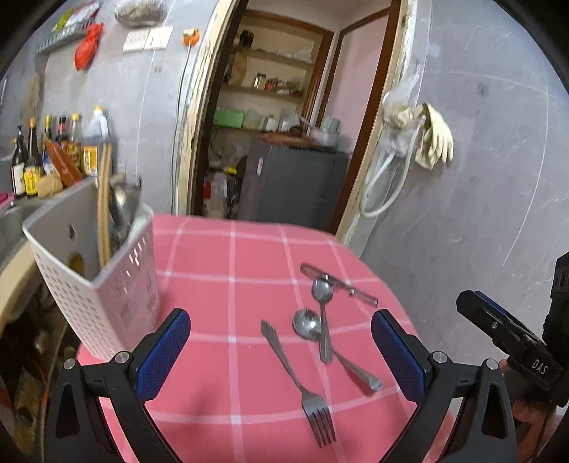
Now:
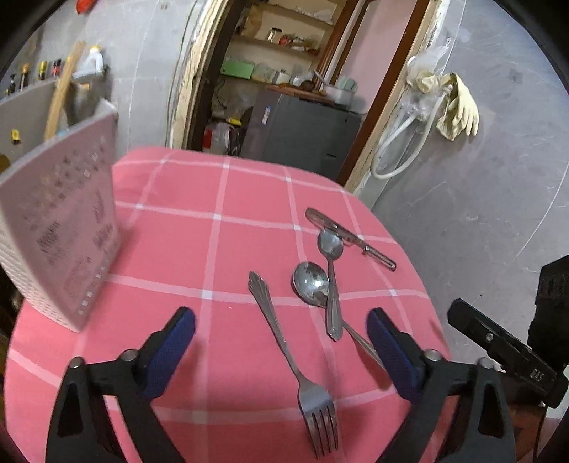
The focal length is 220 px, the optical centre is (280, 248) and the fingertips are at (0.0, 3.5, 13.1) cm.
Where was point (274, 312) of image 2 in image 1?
[281, 347]
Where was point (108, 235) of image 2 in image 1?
[154, 301]
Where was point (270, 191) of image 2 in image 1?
[270, 253]
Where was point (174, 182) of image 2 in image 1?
[193, 251]
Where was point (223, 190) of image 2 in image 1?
[233, 255]
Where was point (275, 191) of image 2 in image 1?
[275, 253]
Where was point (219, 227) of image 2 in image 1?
[234, 288]
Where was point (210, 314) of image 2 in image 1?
[236, 353]
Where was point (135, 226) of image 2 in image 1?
[168, 290]
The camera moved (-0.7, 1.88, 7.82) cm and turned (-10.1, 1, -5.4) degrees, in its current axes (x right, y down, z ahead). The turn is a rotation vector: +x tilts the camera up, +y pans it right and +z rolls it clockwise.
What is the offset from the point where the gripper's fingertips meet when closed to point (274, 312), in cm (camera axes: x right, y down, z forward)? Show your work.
Same point in image 1: (281, 347)
Lens distortion: small
Corrected for the turn = (281, 347) rotated by (10.1, -1, 5.4) degrees = (270, 303)
Shift in y = 303 - 312 = -9 px, too small to triangulate
Estimated depth ≈ 18.7 cm
Right of the camera ≈ -0.6 cm
Down from the camera ≈ 5.7 cm
From the fingertips = (right, down, depth) - fingertips = (-0.6, 5.7, 18.7) - (0.0, 3.5, 13.1) = (-0.6, 2.2, 5.6) cm
Between the fingers? no
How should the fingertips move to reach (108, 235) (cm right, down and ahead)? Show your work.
Same point in image 1: (154, 301)
Lens distortion: too large to triangulate
Estimated depth ≈ 14.7 cm
Right of the camera ≈ -14.9 cm
Down from the camera ≈ -1.1 cm
From the fingertips = (right, down, depth) - fingertips = (-14.9, -1.1, 14.7) - (0.0, 3.5, 13.1) = (-14.9, -4.6, 1.6) cm
Between the fingers? no
